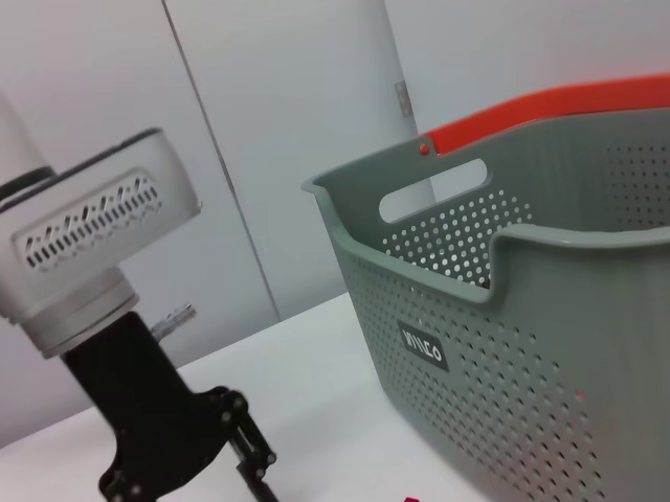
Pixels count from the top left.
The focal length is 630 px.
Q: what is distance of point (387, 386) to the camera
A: In camera coordinates, point (387, 386) has a depth of 50.5 cm.
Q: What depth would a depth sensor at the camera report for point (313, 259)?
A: The z-distance from the camera to point (313, 259) is 82.2 cm.
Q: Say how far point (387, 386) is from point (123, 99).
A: Point (123, 99) lies at a distance from point (387, 386) of about 43.7 cm.
